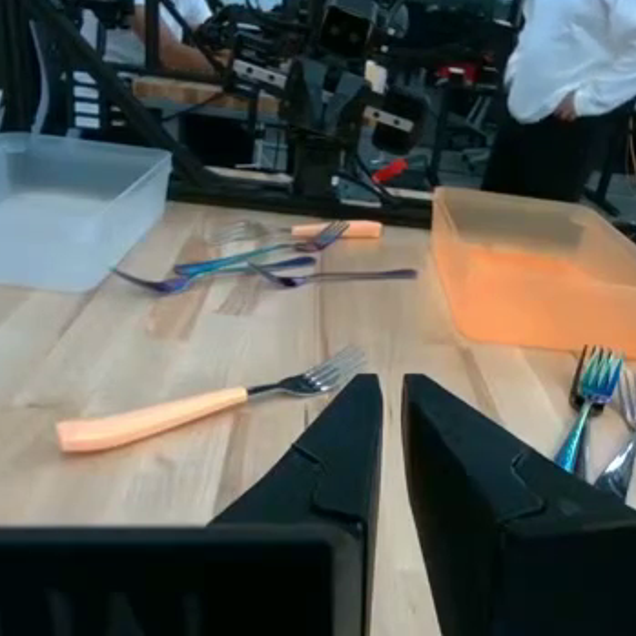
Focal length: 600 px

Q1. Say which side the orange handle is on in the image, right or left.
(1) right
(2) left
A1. (2) left

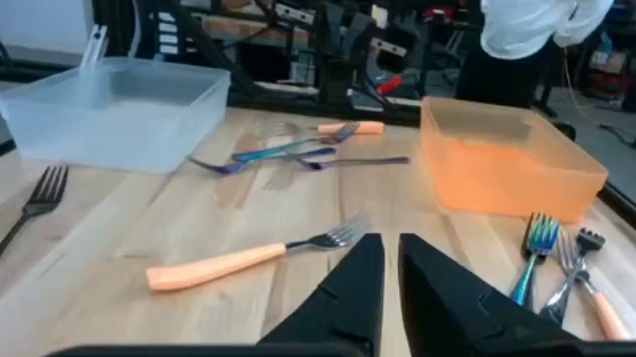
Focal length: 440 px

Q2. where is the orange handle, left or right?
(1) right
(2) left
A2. (2) left

